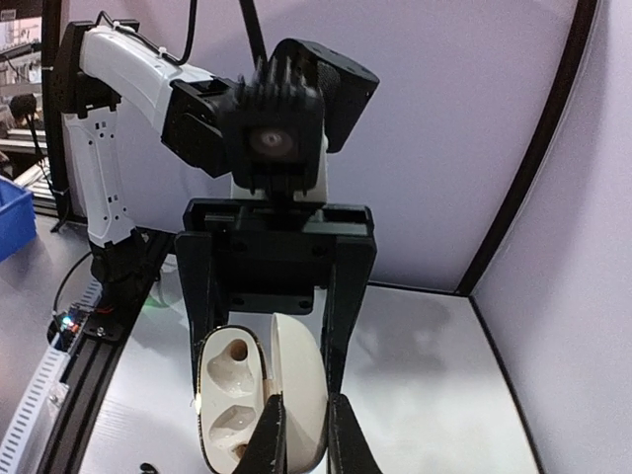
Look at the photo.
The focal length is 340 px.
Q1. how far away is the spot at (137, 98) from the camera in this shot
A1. Around 0.271 meters

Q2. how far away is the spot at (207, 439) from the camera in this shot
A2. Around 0.090 meters

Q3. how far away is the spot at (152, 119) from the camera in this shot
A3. Around 0.264 meters

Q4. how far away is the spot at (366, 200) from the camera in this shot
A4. Around 0.689 meters

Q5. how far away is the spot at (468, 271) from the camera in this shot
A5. Around 0.794 meters

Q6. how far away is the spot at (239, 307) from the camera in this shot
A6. Around 0.199 meters

